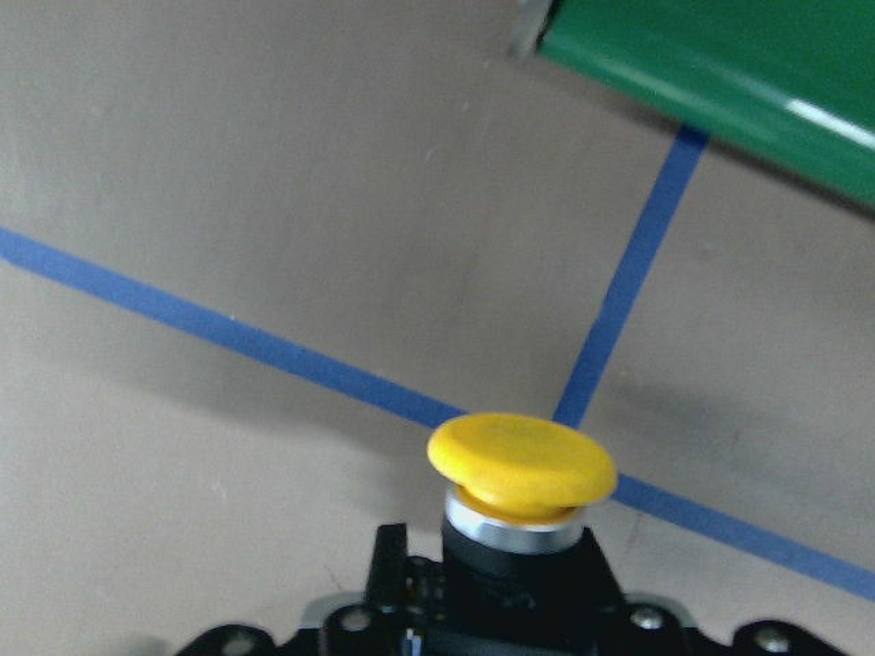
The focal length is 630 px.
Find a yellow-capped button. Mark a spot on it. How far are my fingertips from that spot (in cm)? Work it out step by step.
Where the fingertips would meet: at (490, 558), depth ≈ 16.0 cm
Yellow-capped button: at (521, 470), depth ≈ 13.2 cm
Ahead = object depth - fingertip depth = 13.2 - 16.0 = -2.8 cm
Right of the fingertips ≈ 0.4 cm
Down from the fingertips ≈ -2.8 cm
Distance = √(ahead² + right² + down²) = √((-2.8)² + 0.4² + (-2.8)²) = 4.0 cm
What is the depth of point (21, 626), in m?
0.224
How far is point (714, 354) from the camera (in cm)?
21.4
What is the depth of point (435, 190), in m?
0.204
